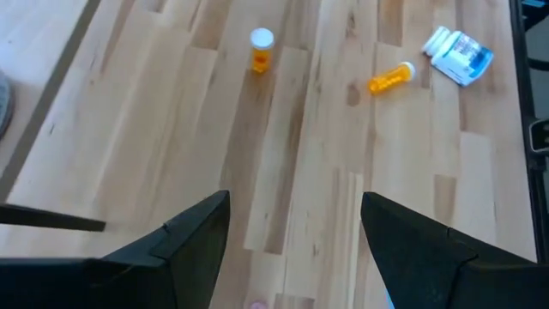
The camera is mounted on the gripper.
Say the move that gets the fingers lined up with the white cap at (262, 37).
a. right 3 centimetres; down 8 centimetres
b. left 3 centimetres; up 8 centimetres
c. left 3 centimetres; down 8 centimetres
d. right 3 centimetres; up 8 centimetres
b
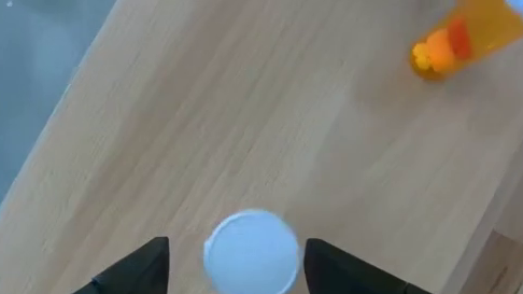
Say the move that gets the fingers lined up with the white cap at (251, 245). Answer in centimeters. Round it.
right 0 centimetres; up 1 centimetre
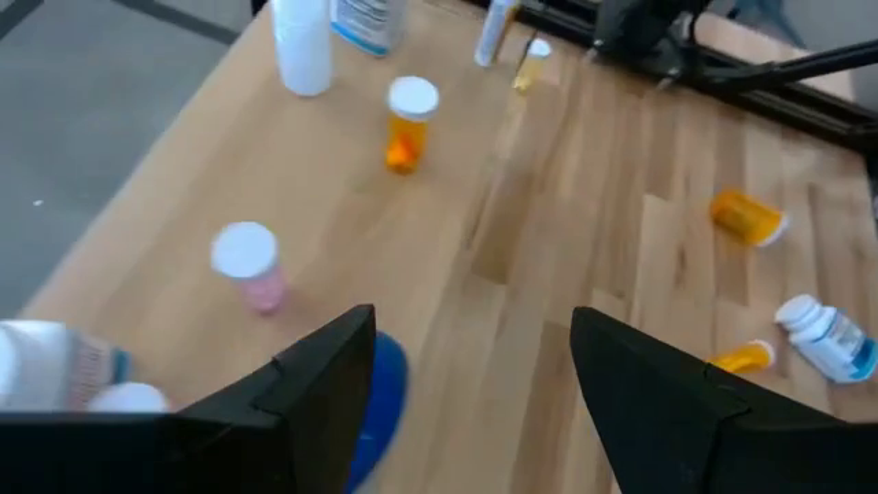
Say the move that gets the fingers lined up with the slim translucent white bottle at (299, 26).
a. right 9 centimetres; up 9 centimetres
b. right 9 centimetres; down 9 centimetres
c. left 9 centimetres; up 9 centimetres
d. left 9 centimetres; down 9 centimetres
c
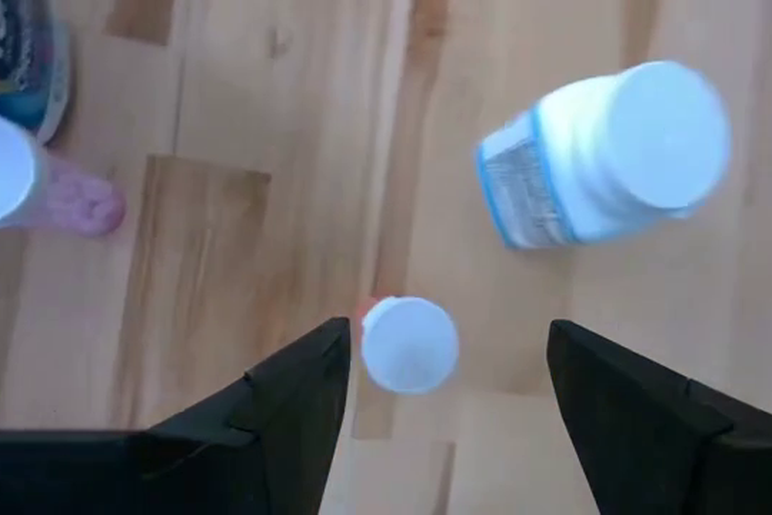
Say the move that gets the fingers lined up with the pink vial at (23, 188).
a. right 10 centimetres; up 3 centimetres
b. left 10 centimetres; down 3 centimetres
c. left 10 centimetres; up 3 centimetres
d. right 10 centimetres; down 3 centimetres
c
